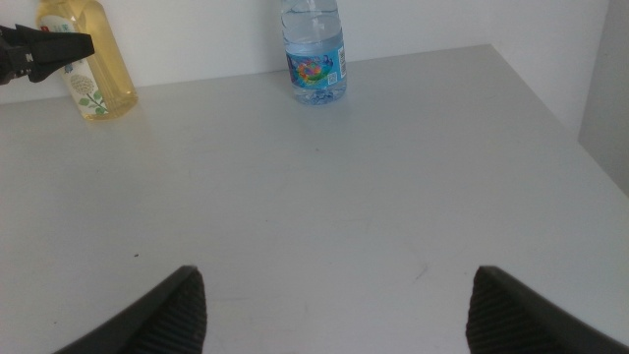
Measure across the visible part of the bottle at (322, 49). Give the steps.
Real size ≈ 6.3 cm
Edges: (286, 54), (343, 47)
Apparent size = √((343 − 286)² + (54 − 47)²) = 57 px
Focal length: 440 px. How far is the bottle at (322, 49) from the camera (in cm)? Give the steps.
Depth = focal length × real size ÷ apparent size = 440 × 6.3 ÷ 57 = 48.6 cm
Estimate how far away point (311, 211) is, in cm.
36.3
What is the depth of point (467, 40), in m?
0.600
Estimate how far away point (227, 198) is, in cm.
39.1
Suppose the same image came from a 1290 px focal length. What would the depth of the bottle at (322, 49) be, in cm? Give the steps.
Depth = focal length × real size ÷ apparent size = 1290 × 6.3 ÷ 57 = 142.6 cm
